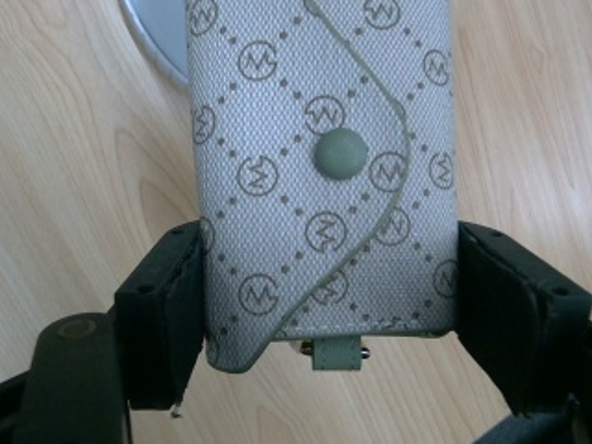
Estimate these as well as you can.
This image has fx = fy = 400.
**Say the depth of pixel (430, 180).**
8.5 cm

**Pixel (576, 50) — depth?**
29.9 cm

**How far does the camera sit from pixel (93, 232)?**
20.3 cm

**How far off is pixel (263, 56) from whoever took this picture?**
8.1 cm

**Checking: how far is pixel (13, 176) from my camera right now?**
18.9 cm

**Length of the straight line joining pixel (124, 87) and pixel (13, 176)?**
6.8 cm

